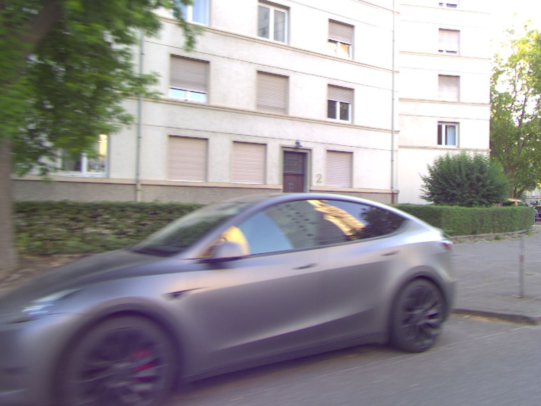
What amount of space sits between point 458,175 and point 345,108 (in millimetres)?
6256

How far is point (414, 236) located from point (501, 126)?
1947 inches

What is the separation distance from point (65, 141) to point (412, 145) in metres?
23.6

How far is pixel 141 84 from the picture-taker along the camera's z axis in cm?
854

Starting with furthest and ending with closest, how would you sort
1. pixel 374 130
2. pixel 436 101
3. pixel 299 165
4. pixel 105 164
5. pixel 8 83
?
pixel 436 101, pixel 374 130, pixel 299 165, pixel 105 164, pixel 8 83

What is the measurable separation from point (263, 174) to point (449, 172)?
8.49 m

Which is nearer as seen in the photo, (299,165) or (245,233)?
(245,233)

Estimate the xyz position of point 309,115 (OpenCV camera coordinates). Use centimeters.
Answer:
(179, -384, 1964)

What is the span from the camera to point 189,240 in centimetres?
351

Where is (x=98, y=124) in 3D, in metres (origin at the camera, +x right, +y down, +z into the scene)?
(-3.28, -1.45, 8.40)

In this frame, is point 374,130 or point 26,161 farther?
point 374,130

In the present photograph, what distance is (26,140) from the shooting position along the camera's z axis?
876cm

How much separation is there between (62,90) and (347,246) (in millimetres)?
6577

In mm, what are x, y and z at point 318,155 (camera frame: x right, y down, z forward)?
(2272, -2151, 20017)

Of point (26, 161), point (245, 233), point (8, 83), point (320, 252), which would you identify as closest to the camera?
point (320, 252)

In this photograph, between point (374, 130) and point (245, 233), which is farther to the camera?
point (374, 130)

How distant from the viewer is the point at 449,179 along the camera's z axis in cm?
1915

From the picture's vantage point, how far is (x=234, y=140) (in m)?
18.2

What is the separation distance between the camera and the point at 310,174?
1979cm

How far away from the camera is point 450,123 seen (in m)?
29.1

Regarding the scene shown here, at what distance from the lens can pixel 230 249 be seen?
3.37 m

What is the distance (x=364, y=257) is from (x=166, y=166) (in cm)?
1377

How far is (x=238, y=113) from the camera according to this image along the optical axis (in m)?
18.0
